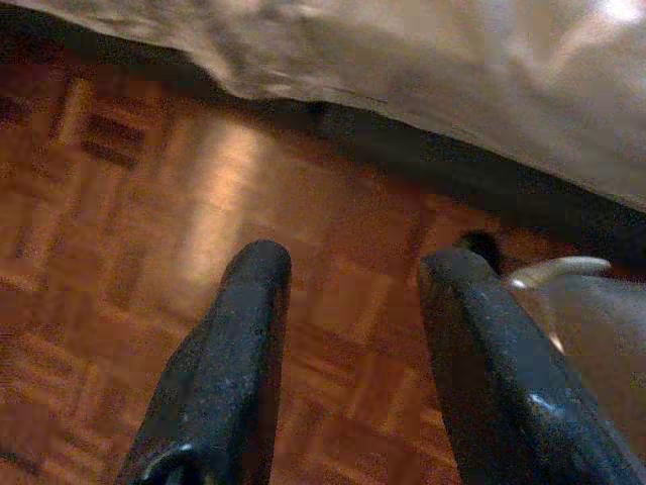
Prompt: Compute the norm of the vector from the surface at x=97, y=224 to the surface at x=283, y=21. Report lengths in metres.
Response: roughly 0.676 metres

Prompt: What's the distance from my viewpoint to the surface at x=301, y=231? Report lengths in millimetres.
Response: roughly 714 millimetres

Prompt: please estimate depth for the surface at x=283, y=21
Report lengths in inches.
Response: roughly 11.2 inches

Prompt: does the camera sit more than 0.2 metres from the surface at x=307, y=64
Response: yes

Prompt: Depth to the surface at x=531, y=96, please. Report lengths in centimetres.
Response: roughly 25.6 centimetres

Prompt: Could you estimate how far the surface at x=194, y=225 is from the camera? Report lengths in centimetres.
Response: roughly 75.3 centimetres

